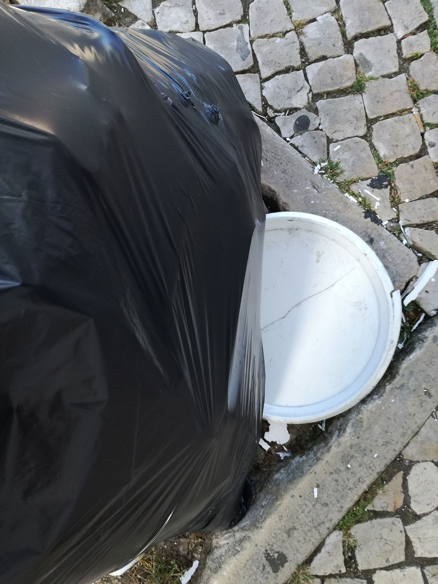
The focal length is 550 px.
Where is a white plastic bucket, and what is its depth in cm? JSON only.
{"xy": [322, 317], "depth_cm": 85.9}
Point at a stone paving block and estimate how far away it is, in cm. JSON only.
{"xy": [379, 543], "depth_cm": 83.9}
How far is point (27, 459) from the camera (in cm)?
48.9
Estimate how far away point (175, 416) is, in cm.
56.0
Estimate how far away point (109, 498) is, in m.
0.537
